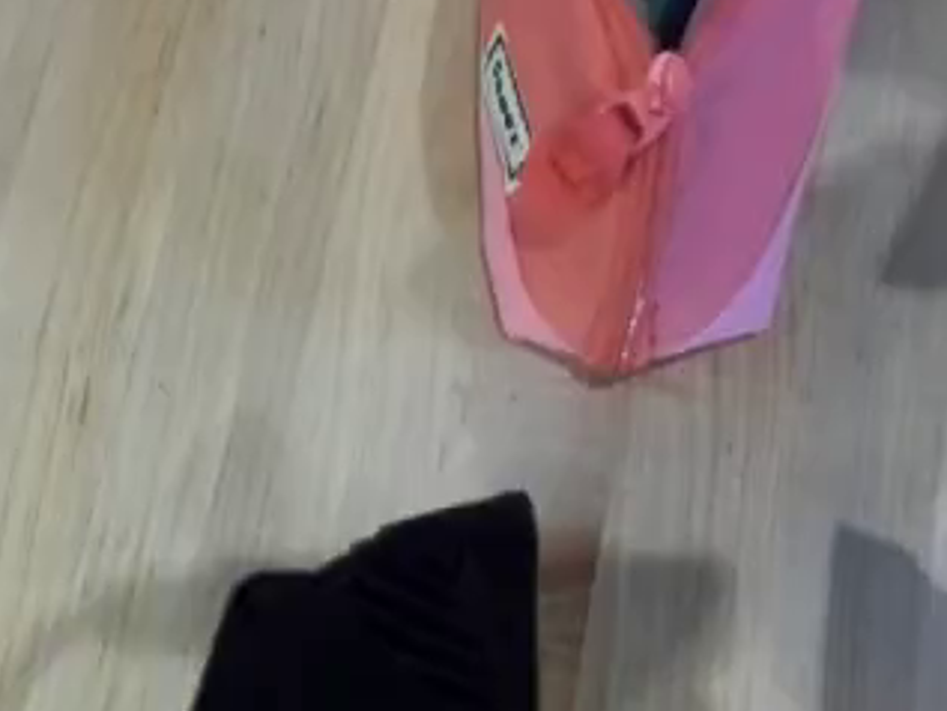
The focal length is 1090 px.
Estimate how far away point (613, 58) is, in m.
0.23
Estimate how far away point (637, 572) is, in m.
0.30
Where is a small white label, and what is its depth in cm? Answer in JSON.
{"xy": [503, 106], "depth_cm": 27.8}
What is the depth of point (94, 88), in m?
0.32
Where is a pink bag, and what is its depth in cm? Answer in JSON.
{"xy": [643, 141], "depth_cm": 22.3}
